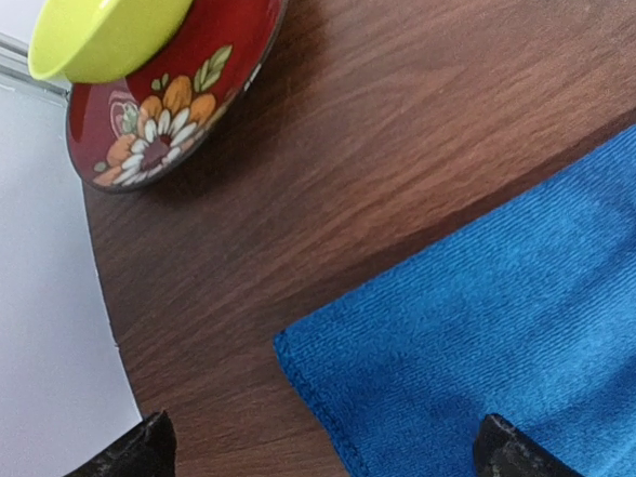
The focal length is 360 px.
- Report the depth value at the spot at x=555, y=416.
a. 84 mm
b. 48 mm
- a
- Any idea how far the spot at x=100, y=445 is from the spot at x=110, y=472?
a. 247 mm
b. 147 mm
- b
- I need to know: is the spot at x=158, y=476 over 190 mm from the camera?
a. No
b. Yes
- a
